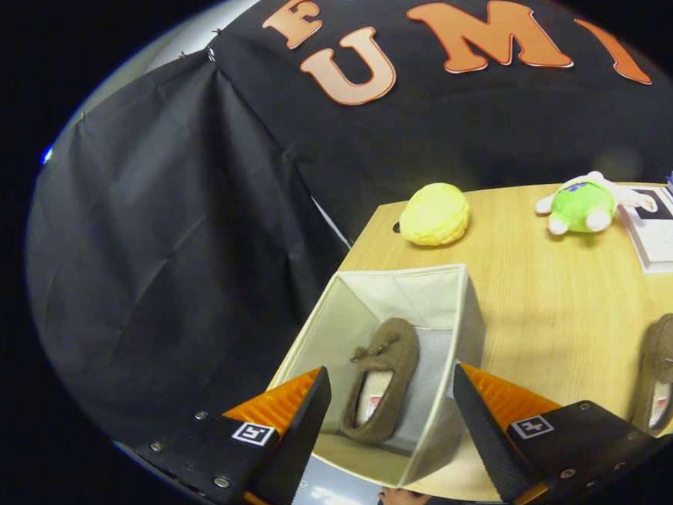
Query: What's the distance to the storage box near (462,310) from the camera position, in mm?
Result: 199
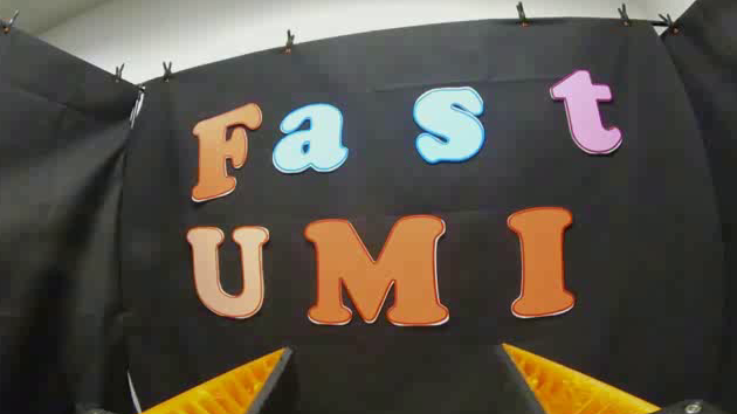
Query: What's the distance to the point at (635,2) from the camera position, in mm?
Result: 1564
